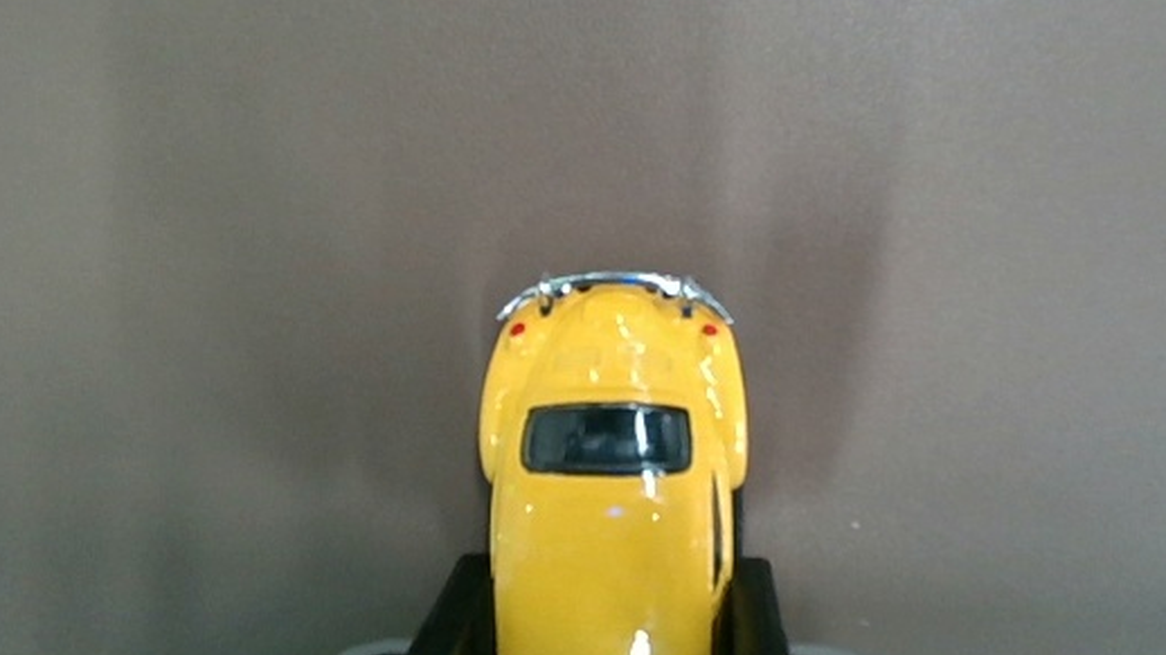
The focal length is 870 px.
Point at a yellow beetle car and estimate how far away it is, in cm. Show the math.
Pixel: (613, 401)
Edges: (491, 550), (734, 550)
Size in pixels = 734 - 491 = 243 px
Physical size ≈ 3.9 cm
Depth = focal length × physical size / size in pixels = 870 × 3.9 / 243 = 14.0 cm
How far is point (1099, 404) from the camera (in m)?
0.17
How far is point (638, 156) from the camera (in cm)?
15.9
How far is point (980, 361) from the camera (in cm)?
16.6
